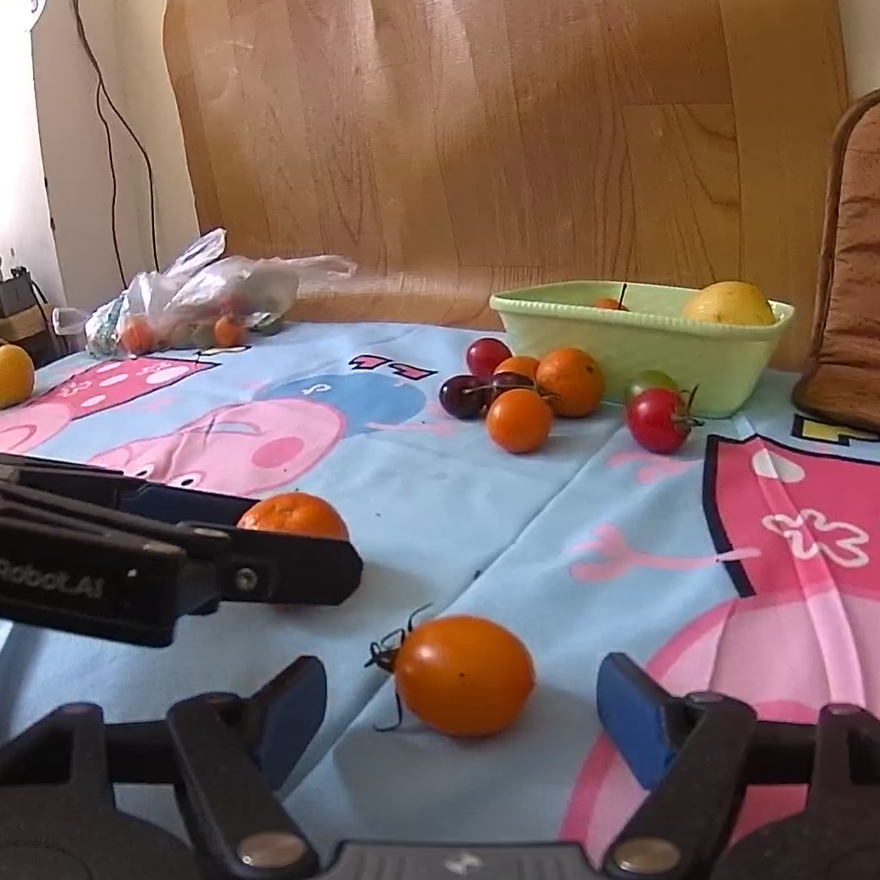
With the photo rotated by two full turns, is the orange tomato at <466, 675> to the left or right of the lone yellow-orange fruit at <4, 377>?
right
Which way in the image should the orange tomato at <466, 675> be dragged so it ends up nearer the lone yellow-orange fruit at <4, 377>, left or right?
left
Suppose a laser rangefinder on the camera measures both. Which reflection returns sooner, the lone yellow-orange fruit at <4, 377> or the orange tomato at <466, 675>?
the orange tomato
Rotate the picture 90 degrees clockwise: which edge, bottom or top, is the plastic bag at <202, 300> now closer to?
top
